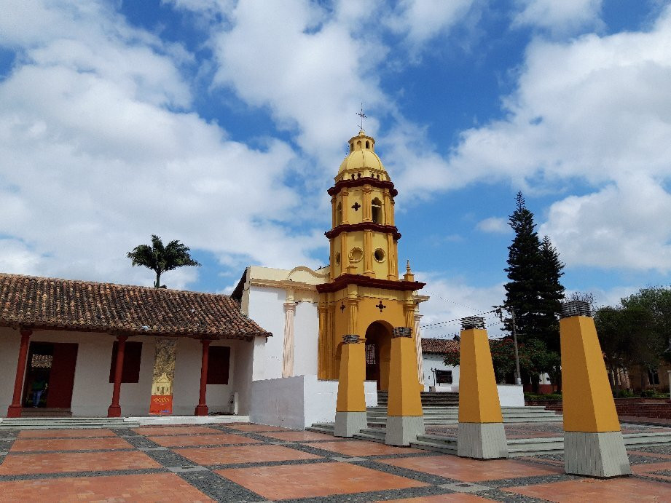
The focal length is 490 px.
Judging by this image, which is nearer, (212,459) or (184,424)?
(212,459)

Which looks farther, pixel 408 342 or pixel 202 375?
pixel 202 375

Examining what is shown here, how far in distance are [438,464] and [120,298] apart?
47.7 ft

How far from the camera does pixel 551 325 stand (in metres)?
33.0

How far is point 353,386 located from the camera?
12711 mm

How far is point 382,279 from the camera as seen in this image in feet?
69.2

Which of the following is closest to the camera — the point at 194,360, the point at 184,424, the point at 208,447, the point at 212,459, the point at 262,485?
the point at 262,485

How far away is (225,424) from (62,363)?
6359mm

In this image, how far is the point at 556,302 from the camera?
1332 inches

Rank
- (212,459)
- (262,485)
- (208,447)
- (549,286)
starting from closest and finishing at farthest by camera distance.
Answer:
1. (262,485)
2. (212,459)
3. (208,447)
4. (549,286)

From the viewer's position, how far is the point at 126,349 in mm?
18297

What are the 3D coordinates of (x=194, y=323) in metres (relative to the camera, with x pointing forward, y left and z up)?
(17.77, 5.07, -2.60)

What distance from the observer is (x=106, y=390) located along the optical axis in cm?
1784

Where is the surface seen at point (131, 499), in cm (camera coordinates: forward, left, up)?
(550, 228, -277)

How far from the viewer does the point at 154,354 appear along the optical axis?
18297mm

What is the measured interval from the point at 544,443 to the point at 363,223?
13.4m

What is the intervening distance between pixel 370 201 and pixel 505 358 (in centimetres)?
1348

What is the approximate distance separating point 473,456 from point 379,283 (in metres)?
12.4

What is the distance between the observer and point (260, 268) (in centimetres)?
2100

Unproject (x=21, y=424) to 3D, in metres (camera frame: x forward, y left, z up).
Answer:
(14.00, 8.92, -4.90)

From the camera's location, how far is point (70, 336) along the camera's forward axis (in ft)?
58.2

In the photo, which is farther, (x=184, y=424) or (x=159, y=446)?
(x=184, y=424)

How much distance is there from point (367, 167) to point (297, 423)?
40.9 ft
